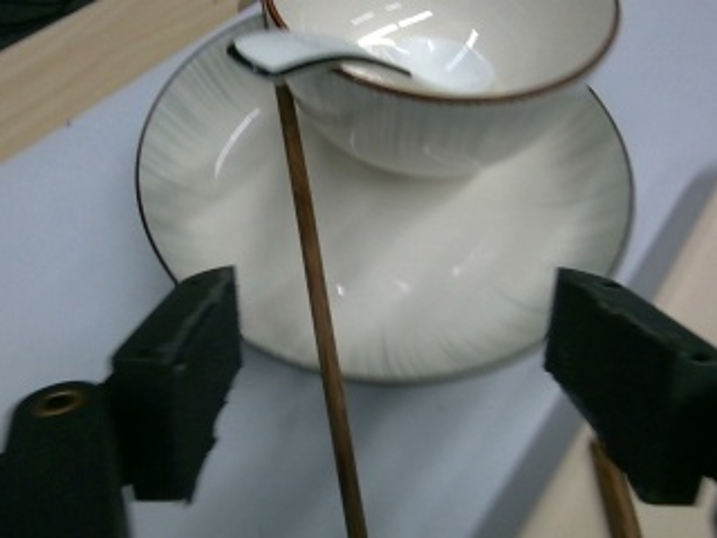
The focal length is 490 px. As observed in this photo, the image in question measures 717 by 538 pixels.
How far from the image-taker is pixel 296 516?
0.15 m

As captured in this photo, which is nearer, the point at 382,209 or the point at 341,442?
the point at 341,442

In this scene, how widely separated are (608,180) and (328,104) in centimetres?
11.0

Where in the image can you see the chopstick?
(319, 314)

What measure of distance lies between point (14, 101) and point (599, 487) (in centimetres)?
31.9

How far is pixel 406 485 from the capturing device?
0.16m

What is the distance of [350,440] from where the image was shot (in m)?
0.16

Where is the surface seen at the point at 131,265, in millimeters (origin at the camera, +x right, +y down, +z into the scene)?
(-88, -1, 186)

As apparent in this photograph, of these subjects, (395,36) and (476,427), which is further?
(395,36)

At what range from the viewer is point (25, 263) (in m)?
0.18

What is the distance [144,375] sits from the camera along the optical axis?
0.217ft

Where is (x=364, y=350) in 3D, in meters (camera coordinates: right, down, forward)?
(0.002, 0.026, 0.157)

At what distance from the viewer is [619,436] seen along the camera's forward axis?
0.08 meters

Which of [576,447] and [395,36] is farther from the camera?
[395,36]

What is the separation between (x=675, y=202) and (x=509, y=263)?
0.307 ft

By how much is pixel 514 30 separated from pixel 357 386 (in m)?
0.15

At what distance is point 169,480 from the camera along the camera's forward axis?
0.07 m

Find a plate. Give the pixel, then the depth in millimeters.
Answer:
(505, 279), 180 millimeters

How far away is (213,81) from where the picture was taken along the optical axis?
0.20 metres
